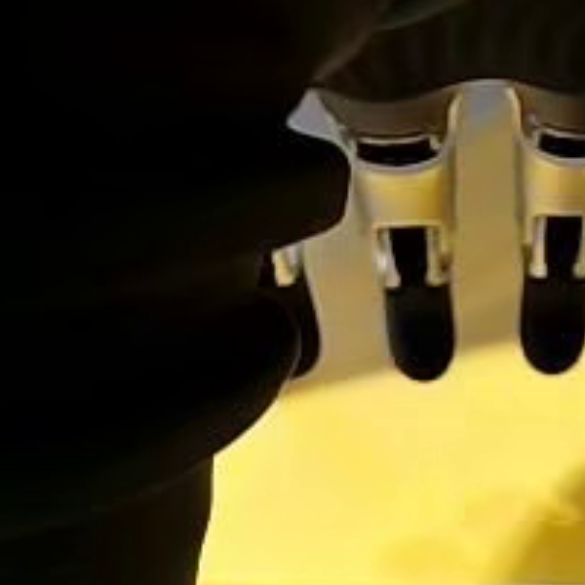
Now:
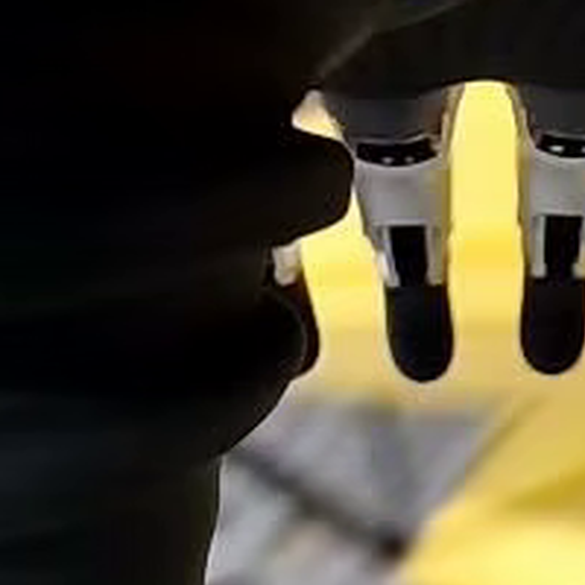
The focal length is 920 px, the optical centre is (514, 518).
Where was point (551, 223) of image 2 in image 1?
on the gripper
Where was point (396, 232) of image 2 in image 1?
on the gripper
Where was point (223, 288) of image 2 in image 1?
on the gripper
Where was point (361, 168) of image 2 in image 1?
on the gripper
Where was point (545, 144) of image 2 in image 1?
on the gripper
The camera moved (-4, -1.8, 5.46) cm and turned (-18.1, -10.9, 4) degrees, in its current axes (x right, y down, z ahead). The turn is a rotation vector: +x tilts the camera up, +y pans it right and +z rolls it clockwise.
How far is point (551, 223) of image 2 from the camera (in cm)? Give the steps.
In image 1: it moves with the camera, so can't triangulate
Depth by eye ≈ 15.3 cm
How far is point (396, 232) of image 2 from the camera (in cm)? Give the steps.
In image 1: it moves with the camera, so can't triangulate
Depth by eye ≈ 14.7 cm
